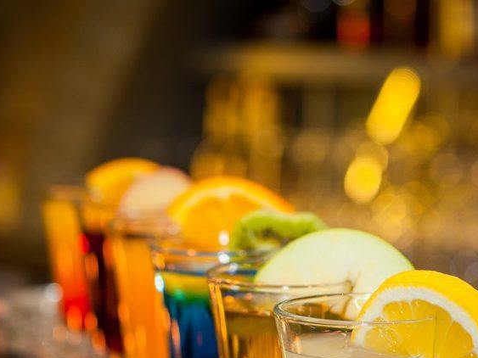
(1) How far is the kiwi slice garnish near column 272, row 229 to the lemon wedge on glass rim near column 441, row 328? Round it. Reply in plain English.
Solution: distance from the kiwi slice garnish near column 272, row 229 to the lemon wedge on glass rim near column 441, row 328 is roughly 13 cm
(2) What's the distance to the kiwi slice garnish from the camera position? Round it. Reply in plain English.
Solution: The distance between the lens and the kiwi slice garnish is 61 cm.
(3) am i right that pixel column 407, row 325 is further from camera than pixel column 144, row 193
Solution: Nope
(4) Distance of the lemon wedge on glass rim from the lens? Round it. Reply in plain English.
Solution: The distance from the camera to the lemon wedge on glass rim is 50 cm.
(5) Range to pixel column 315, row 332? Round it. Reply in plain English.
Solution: The estimated depth of pixel column 315, row 332 from the camera is 50 cm.
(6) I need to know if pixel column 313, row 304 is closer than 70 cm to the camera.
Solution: Yep
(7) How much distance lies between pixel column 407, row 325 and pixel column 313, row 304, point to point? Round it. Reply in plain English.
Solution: The actual distance between pixel column 407, row 325 and pixel column 313, row 304 is close to 4 cm.
